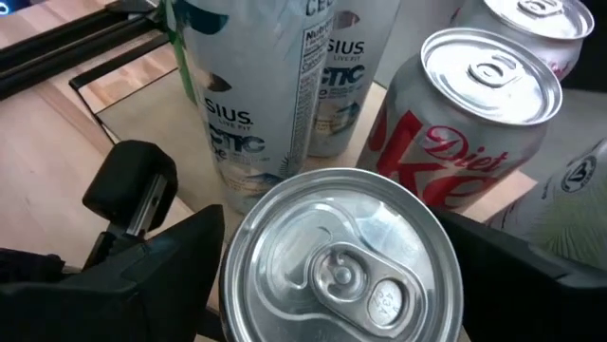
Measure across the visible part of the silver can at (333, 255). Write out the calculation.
Actual span ~ 5.7 cm
Opposite edges: (225, 255), (454, 255)
Span in the image = 454 - 225 = 229 px
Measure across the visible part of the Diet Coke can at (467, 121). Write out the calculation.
Actual span ~ 6.0 cm
Opposite edges: (393, 81), (531, 156)
Span in the image = sqrt((531 - 393)**2 + (156 - 81)**2) = 157 px
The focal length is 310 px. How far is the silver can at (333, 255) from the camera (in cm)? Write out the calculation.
Distance = focal length * actual span / span in the image = 310 * 5.7 / 229 = 7.7 cm
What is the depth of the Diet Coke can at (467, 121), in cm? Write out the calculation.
Distance = focal length * actual span / span in the image = 310 * 6.0 / 157 = 11.8 cm
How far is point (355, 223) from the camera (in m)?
0.08
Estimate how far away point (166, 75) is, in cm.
26.6
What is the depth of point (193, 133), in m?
0.24
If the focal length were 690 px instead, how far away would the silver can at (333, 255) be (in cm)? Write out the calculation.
Distance = focal length * actual span / span in the image = 690 * 5.7 / 229 = 17.2 cm
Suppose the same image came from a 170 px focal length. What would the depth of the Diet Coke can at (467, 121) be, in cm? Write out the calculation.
Distance = focal length * actual span / span in the image = 170 * 6.0 / 157 = 6.5 cm
